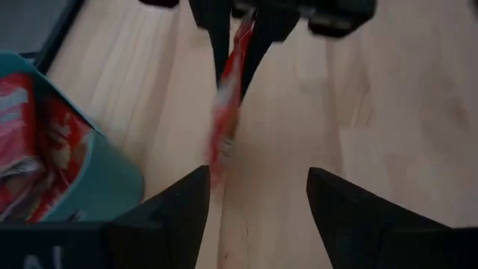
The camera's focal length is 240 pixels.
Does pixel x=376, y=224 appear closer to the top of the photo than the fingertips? no
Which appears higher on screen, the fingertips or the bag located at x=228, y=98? the bag located at x=228, y=98
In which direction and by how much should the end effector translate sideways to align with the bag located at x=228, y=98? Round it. left by 2 cm
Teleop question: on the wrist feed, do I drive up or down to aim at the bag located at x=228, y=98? up
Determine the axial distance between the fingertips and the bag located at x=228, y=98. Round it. 6 cm
